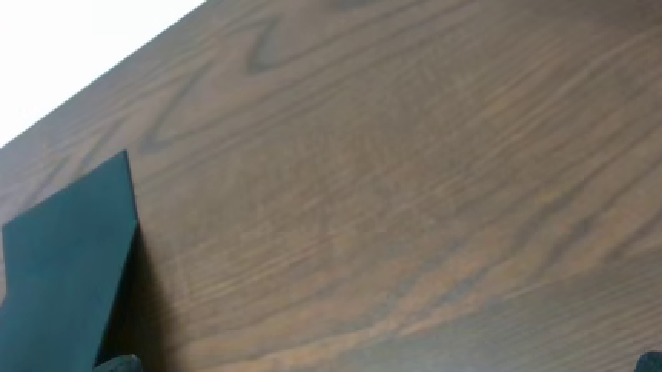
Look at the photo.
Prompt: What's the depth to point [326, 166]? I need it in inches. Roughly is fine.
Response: 15 inches

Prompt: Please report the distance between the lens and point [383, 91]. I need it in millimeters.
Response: 377 millimeters

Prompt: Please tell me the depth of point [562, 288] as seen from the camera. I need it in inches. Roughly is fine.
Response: 11 inches

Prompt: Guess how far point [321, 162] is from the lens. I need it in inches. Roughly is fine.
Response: 15 inches

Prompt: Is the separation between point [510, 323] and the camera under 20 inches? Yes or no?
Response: yes

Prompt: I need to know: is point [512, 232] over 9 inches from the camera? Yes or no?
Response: yes

